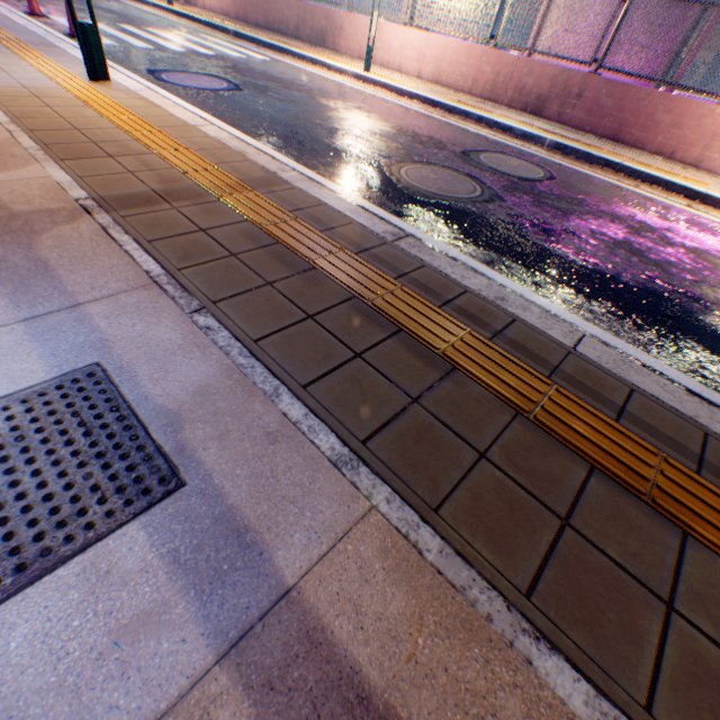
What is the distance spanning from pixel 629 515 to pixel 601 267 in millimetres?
2934

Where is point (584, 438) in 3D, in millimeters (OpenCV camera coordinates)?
(973, 339, 1561)

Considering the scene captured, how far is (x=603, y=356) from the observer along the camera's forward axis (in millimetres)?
2035

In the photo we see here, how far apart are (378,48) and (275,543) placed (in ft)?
44.5

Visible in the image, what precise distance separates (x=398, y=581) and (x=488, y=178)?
5395mm

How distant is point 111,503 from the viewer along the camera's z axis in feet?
3.48

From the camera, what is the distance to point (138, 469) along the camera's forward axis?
1.14m

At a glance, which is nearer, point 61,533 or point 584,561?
point 61,533

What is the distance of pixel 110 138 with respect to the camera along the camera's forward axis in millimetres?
3105

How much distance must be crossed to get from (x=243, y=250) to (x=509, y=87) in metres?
9.86

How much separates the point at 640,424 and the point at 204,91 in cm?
732

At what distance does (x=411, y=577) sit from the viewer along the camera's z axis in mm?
1056

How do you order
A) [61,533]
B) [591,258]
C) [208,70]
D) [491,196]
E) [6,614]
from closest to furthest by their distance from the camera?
[6,614] → [61,533] → [591,258] → [491,196] → [208,70]

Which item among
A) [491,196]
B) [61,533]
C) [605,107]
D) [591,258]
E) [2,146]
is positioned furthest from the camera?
[605,107]

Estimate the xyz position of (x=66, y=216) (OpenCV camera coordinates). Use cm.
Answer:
(-173, -84, 212)

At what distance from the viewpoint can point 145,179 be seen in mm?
2652

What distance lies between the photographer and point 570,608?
1.07 meters

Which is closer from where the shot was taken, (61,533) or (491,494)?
(61,533)

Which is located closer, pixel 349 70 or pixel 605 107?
pixel 605 107

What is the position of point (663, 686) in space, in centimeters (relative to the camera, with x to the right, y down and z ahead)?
(82, 88, 97)

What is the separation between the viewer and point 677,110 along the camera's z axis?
702 centimetres

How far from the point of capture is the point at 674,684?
0.98m

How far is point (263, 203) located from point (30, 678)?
268 centimetres
